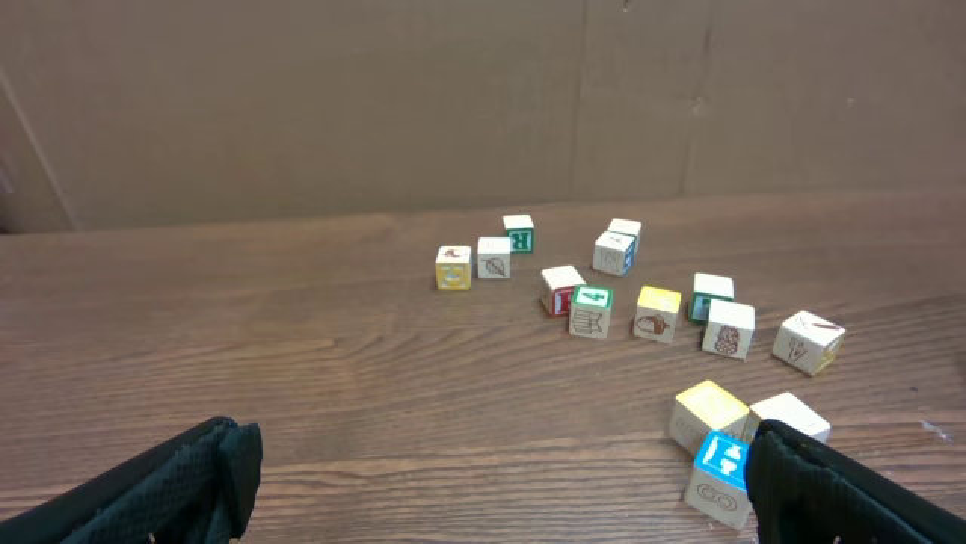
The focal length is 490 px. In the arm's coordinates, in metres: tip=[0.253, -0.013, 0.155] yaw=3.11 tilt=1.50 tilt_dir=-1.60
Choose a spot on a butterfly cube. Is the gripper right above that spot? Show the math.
Butterfly cube: pixel (806, 346)
Going straight down, the gripper lands: below the picture
Offset right in the picture ~ 0.222 m
Offset up in the picture ~ 0.203 m
Picture right, in the arm's axes = (cos(yaw), sin(yaw)) = (cos(3.11), sin(3.11)) = (-1.000, 0.032)
Picture up, in the arm's axes = (-sin(yaw), cos(yaw)) = (-0.032, -1.000)
Move = offset right * picture right + offset up * picture up = 0.222 * (-1.000, 0.032) + 0.203 * (-0.032, -1.000) = (-0.228, -0.196) m
Goal = tip + move = (0.253, -0.013) + (-0.228, -0.196) = (0.025, -0.209) m
Length of the move = sqrt((-0.228)**2 + (-0.196)**2) = 0.301 m
Lined up (within 0.02 m)? 0.301 >= 0.02, so no
